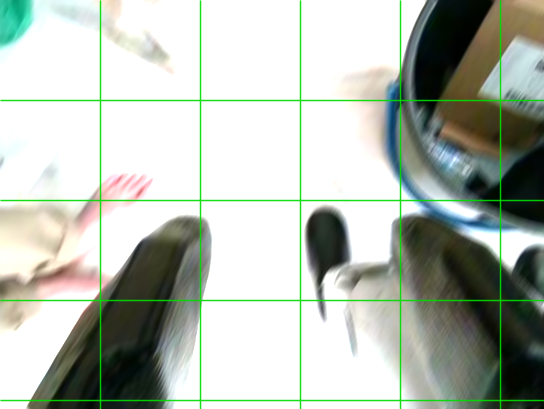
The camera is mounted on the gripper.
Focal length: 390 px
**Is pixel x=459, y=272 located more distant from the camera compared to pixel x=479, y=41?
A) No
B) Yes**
A

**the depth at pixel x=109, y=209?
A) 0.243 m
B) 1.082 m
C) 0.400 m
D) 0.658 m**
D

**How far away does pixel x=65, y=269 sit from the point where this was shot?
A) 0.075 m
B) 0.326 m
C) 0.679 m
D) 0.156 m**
C

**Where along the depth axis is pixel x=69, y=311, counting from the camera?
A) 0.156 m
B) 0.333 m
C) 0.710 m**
C

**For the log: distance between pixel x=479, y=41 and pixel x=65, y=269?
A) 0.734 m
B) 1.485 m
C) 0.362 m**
A

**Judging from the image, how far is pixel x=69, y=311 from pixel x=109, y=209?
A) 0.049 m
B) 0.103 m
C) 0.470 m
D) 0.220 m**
D

